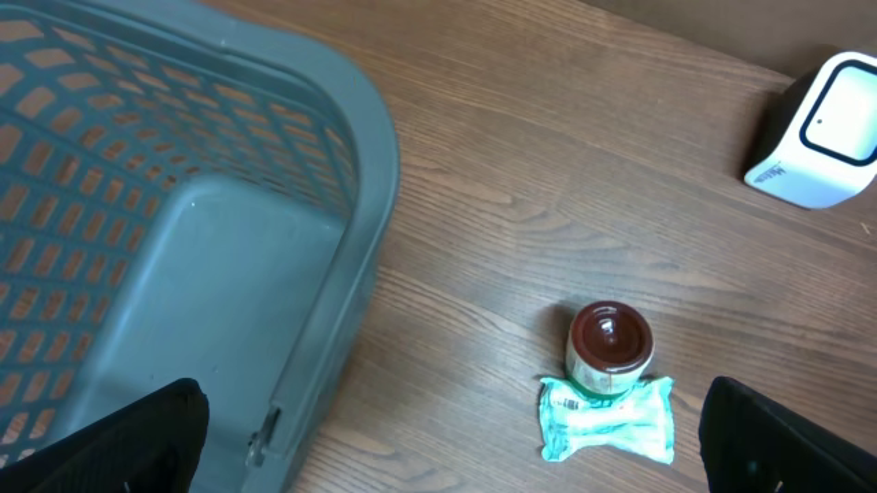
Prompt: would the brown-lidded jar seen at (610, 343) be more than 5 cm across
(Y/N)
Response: Y

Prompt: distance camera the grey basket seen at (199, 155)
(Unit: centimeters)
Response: around 41.1 cm

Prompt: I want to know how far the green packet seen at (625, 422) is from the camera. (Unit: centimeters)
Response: around 40.8 cm

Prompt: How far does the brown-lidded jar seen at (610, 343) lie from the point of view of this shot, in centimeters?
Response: around 36.3 cm

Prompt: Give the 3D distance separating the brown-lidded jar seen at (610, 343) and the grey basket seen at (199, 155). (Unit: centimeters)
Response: around 40.1 cm

